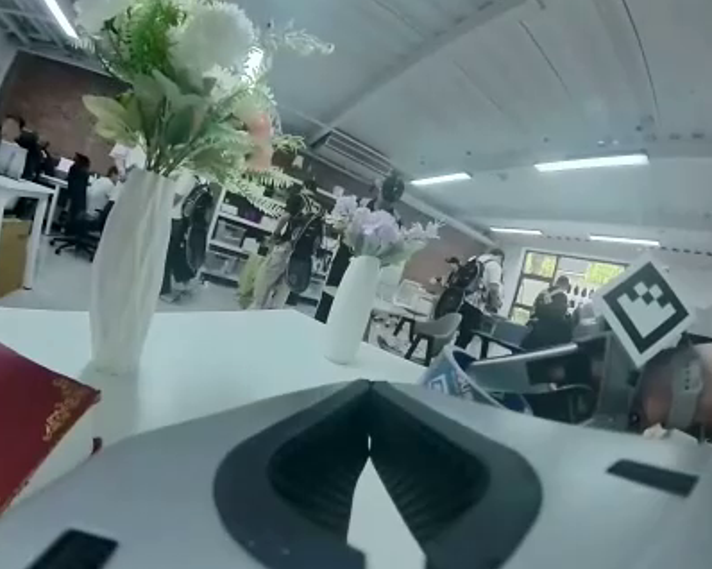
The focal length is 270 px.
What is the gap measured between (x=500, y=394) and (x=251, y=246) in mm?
3893

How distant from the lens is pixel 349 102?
9.900 ft

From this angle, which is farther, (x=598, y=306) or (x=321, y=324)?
(x=321, y=324)

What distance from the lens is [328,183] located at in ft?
14.35

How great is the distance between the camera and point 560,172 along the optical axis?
2898 mm

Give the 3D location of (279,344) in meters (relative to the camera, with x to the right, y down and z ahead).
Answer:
(-0.141, 0.113, 0.493)

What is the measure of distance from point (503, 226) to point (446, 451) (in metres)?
5.34

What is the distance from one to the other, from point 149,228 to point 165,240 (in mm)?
27

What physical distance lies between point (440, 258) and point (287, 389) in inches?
181.65

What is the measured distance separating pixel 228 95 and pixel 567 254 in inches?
233.56

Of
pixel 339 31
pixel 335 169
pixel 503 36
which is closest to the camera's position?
pixel 503 36

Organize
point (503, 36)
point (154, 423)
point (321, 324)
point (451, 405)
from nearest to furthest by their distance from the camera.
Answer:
point (451, 405) → point (154, 423) → point (321, 324) → point (503, 36)

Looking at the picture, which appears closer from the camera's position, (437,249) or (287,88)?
(287,88)

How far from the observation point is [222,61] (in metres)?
0.18

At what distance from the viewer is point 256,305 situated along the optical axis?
2.95 meters

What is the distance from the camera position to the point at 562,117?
1971 mm

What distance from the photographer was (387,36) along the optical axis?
5.867ft

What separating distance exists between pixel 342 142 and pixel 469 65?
98.98 inches

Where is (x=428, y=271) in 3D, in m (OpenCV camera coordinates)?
(1.271, -0.224, 4.632)

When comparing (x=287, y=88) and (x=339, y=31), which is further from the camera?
(x=287, y=88)

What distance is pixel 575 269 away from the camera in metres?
4.28

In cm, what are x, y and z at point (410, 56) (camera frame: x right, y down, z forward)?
(49.5, -208.5, 193.8)

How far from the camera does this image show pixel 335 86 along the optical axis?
9.114 feet
